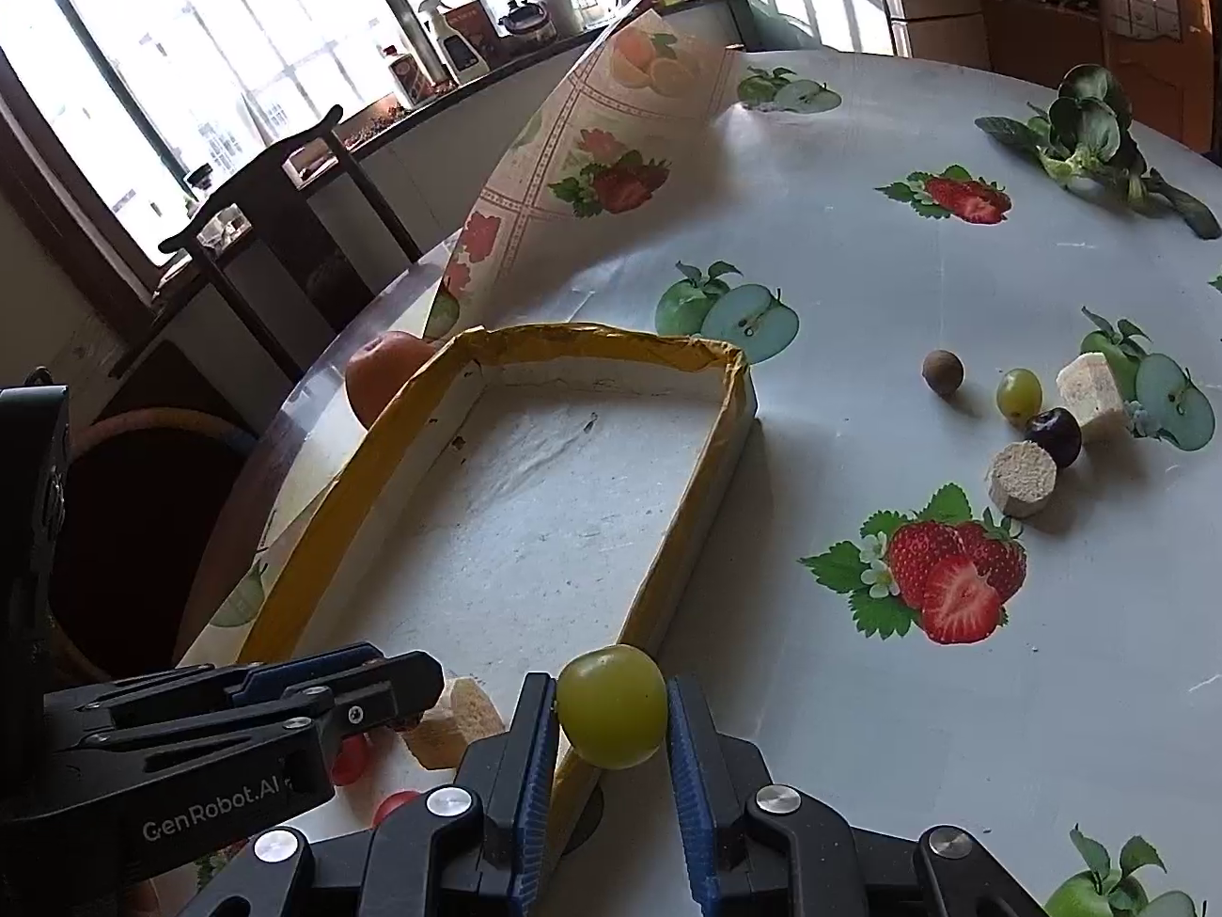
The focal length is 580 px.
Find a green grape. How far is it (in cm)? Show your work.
Location: (610, 694)
Endpoints: (598, 650), (628, 766)
Size in the image = sqrt((628 - 598)**2 + (766 - 650)**2) = 120 px
Physical size ~ 2.5 cm
Depth = focal length * physical size / size in the image = 580 * 2.5 / 120 = 12.1 cm
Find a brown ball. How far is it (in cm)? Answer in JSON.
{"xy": [945, 371], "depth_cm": 23.1}
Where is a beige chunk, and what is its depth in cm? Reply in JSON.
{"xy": [1023, 474], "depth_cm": 19.5}
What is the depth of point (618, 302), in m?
0.355
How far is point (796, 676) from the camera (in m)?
0.204
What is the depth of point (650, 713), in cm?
11.4
